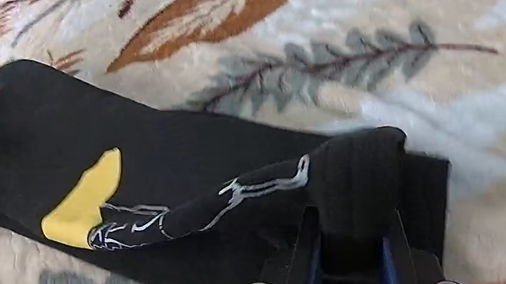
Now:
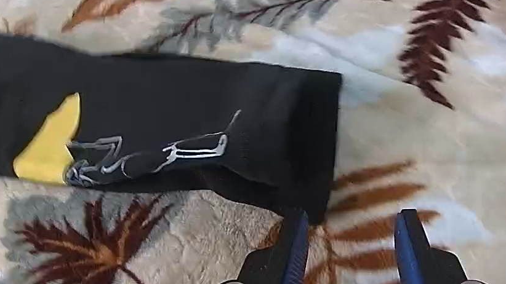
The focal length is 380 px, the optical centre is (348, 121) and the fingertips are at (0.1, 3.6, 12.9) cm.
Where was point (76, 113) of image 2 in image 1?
[115, 173]
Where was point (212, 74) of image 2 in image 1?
[278, 143]
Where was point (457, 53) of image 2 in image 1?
out of view
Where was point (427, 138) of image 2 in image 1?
out of view
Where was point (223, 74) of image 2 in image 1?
[292, 145]
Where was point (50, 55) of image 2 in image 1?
[90, 100]
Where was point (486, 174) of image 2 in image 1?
out of view
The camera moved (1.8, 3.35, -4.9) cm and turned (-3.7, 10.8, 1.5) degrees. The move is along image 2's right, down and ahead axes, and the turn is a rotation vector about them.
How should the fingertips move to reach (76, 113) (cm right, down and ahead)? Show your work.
In image 1: (115, 173)
Lens distortion: too large to triangulate
Depth by eye ≈ 19.6 cm
Right of the camera ≈ -17.3 cm
Down from the camera ≈ -0.5 cm
From the fingertips = (right, down, depth) − fingertips = (-17.3, -0.5, 19.6) − (0.1, 3.6, 12.9) = (-17.4, -4.1, 6.7) cm
Between the fingers? no
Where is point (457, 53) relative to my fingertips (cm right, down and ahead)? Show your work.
In image 1: out of view, so can't triangulate
Depth by eye ≈ 25.5 cm
Right of the camera ≈ 7.6 cm
Down from the camera ≈ -4.7 cm
From the fingertips = (right, down, depth) − fingertips = (7.6, -4.7, 25.5) − (0.1, 3.6, 12.9) = (7.5, -8.3, 12.6) cm
Between the fingers? no
